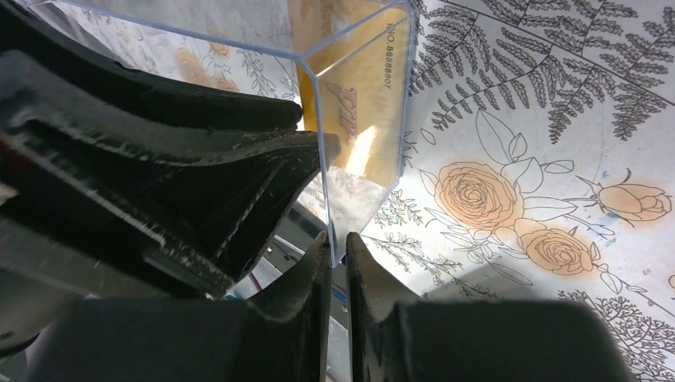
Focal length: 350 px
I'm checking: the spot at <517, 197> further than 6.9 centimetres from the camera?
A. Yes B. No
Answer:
A. Yes
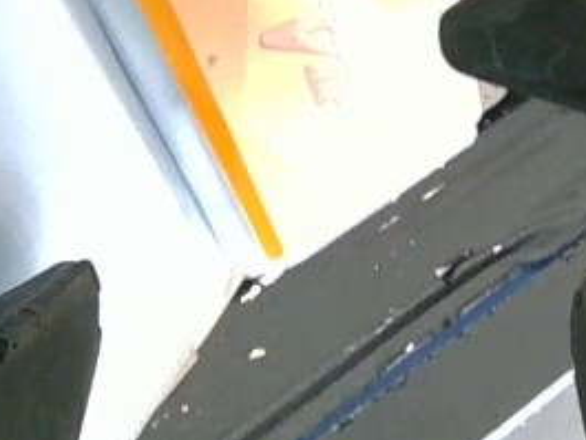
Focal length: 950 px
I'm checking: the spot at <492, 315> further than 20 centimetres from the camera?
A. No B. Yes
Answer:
B. Yes
